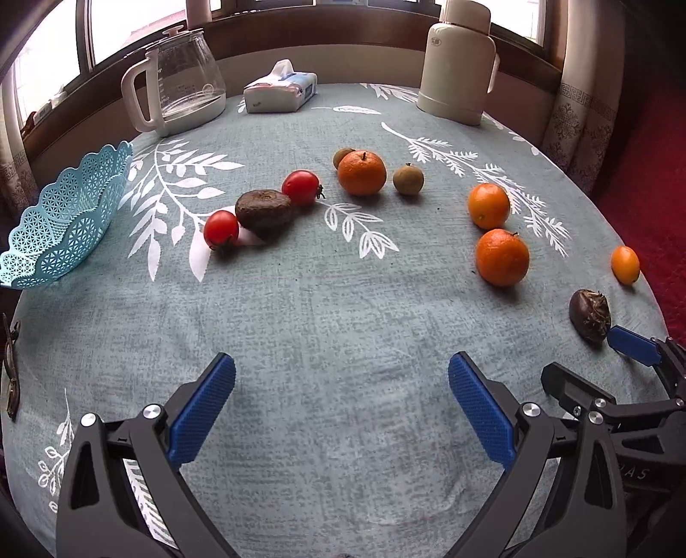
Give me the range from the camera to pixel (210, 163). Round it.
Around 0.25 m
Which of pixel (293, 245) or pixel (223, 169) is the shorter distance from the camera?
Pixel (293, 245)
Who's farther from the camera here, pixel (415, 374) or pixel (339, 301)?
Pixel (339, 301)
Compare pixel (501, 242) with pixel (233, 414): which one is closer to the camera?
Pixel (233, 414)
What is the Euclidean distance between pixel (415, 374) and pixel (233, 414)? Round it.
Around 0.09 m
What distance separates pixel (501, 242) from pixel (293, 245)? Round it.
Around 0.14 m
